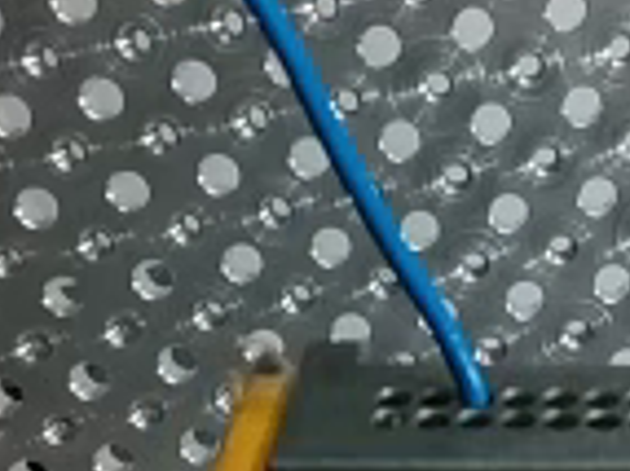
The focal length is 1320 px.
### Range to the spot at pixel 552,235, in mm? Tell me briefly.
Estimated at 290 mm.

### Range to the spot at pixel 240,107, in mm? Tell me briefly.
Estimated at 291 mm.

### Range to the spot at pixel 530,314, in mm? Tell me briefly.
Estimated at 295 mm.

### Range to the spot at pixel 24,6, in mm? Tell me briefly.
Estimated at 293 mm.

